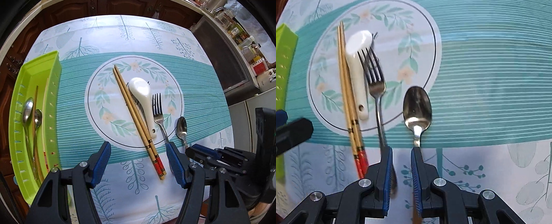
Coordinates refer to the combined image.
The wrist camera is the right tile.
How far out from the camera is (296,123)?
3.74 inches

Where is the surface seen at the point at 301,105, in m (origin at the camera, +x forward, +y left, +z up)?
(0.208, 0.179, 0.012)

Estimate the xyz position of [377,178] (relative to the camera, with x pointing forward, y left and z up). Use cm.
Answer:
(8.3, 2.0, -3.8)

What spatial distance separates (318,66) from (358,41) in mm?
86

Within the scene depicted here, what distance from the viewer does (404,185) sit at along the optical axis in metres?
0.16

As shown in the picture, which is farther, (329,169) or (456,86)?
(329,169)

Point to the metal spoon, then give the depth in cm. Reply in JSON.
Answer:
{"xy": [417, 109], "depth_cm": 15.1}

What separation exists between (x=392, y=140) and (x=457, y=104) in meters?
0.08

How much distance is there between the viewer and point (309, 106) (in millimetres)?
202

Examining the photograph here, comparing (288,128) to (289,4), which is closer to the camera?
(288,128)

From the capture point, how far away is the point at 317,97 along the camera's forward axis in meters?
0.20

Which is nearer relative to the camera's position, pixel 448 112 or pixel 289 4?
pixel 448 112

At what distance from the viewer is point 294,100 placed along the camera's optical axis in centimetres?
21.4

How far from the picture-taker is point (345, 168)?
0.575 feet

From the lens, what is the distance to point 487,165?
0.14 meters

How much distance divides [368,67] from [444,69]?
0.09 m

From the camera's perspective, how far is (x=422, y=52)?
17.0 cm

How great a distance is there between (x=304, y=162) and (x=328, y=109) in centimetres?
9.8
